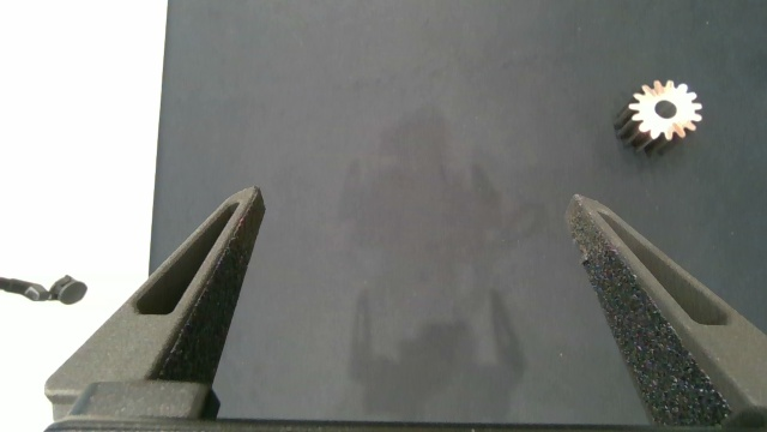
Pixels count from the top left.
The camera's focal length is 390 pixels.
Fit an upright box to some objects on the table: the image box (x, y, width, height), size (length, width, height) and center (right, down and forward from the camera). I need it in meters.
1. metal gear: [615, 80, 87, 74]; [0.053, 0.047, 0.034]; [0.223, -0.079, 0.317] m

